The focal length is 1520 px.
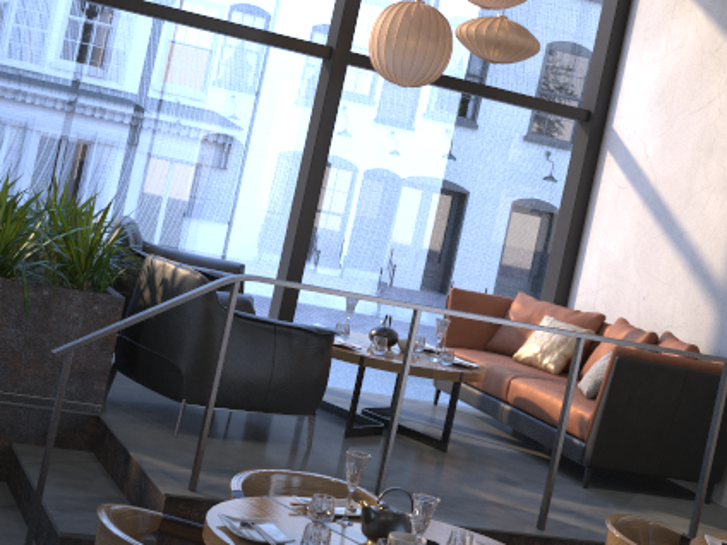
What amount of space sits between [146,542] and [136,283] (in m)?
2.49

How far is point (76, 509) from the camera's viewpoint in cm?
606

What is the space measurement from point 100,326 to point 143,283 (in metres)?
0.34

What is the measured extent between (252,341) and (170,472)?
957 mm

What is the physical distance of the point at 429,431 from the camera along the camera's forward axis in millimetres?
8502

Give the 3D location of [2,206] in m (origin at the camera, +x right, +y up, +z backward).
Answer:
(-1.70, 0.32, -7.37)

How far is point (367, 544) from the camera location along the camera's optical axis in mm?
4736

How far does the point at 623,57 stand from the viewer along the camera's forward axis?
9.76 metres

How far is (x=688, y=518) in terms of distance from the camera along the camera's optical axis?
7.42m

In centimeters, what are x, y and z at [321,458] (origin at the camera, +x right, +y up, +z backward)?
(-19, -85, -710)

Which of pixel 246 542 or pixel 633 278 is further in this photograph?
pixel 633 278

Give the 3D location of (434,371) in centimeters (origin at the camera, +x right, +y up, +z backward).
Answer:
(37, -50, -776)

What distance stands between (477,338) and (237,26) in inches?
95.5

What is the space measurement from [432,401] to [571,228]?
1444 millimetres

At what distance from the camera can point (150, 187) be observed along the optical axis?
9103mm

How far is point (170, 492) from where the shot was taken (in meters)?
5.85

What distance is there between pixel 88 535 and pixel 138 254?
261cm

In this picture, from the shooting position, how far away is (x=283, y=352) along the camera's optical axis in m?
7.05

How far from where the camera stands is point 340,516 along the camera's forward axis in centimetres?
503

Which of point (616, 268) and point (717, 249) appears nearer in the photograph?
point (717, 249)

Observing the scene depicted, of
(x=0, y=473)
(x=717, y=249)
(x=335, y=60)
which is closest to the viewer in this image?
(x=0, y=473)

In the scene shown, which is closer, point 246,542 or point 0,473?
point 246,542

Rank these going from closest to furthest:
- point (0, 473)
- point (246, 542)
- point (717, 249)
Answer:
point (246, 542) < point (0, 473) < point (717, 249)
